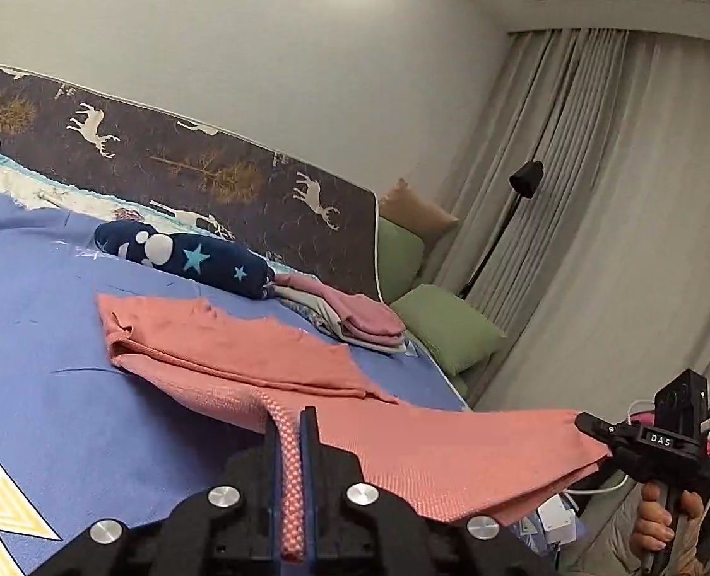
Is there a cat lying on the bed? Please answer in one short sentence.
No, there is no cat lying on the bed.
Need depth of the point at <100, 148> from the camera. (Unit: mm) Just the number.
1112
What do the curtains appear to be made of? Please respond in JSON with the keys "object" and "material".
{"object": "curtains", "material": "fabric"}
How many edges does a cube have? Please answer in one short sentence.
A cube has twelve edges.
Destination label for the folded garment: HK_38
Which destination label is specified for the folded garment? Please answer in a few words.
The label is HK_38.
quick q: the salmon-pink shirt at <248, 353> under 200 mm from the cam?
No.
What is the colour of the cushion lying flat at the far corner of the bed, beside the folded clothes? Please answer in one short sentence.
The cushion is green.
